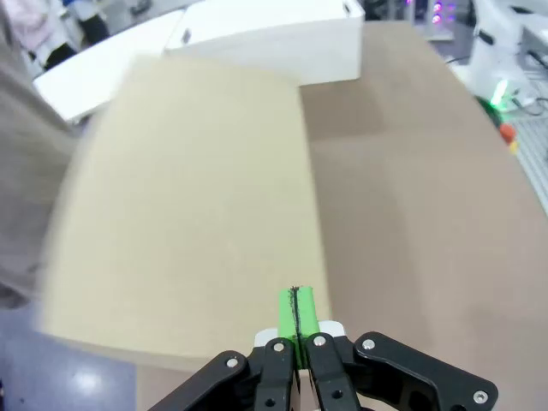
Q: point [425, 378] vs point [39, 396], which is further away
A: Point [39, 396].
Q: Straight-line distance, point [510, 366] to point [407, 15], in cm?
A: 252.3cm.
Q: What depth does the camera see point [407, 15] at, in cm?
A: 189.9cm.
